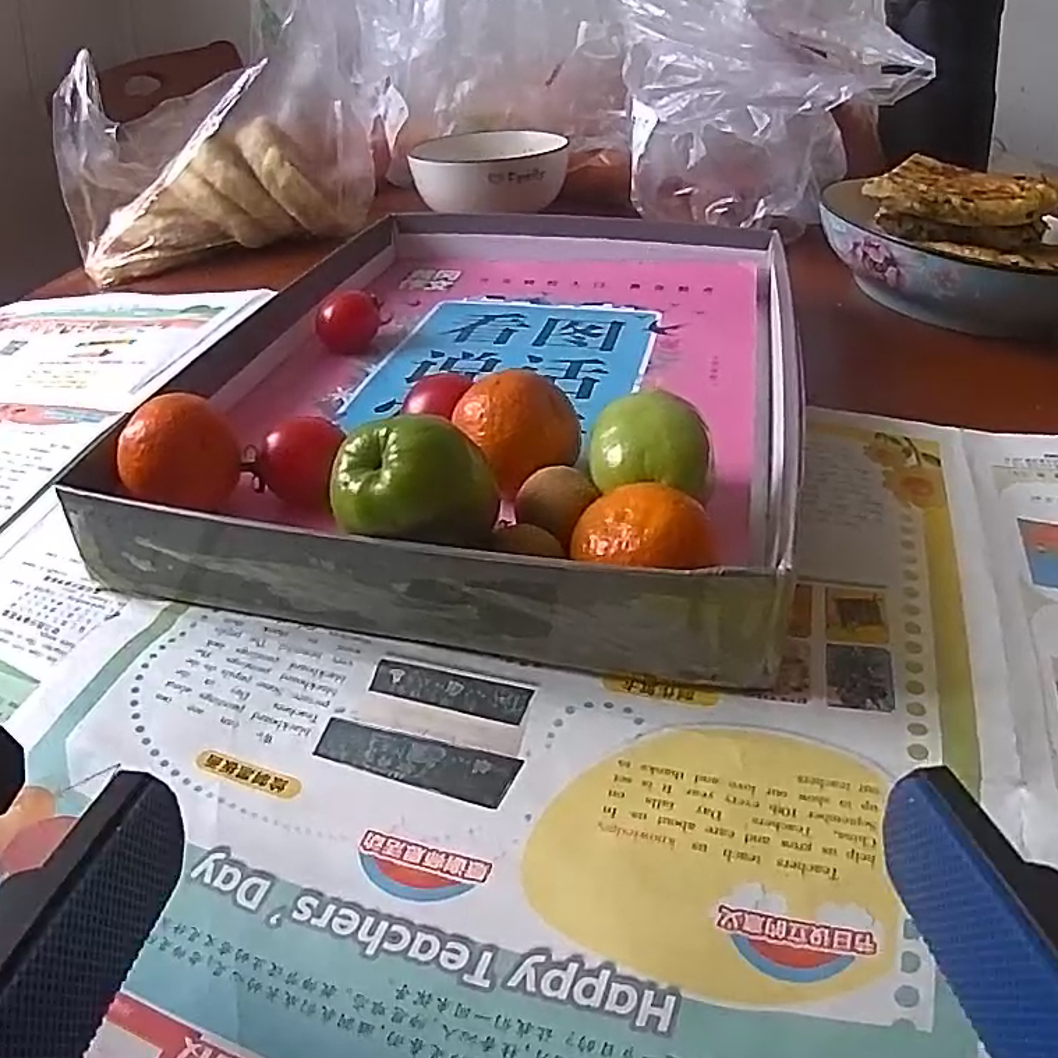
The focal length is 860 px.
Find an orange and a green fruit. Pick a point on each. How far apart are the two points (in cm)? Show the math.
Orange: pixel (636, 526), depth ≈ 21.3 cm
Green fruit: pixel (404, 476), depth ≈ 21.2 cm
Difference in the image plane ≈ 5.9 cm
Depth difference = 21.3 - 21.2 = 0.1 cm
Straight-line distance = √(difference in the image plane² + depth difference²) = √(5.9² + 0.1²) = 5.9 cm
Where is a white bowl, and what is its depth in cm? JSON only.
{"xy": [466, 173], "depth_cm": 52.3}
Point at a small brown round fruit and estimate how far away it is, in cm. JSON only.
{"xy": [551, 501], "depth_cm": 24.2}
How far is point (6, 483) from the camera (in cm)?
32.4
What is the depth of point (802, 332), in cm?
41.7
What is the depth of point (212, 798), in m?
0.196
